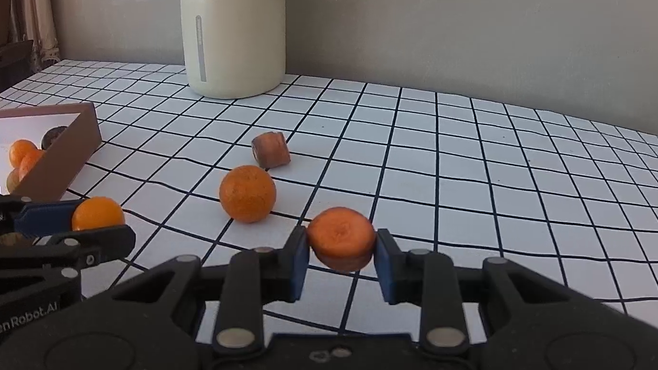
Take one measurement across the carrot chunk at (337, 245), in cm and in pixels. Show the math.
True size ≈ 2.5 cm
Endpoints: (330, 268), (350, 208)
Size in the image = sqrt((350 - 330)^2 + (268 - 208)^2) = 63 px
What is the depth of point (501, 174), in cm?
30.5
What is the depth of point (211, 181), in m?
0.281
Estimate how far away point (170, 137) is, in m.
0.339
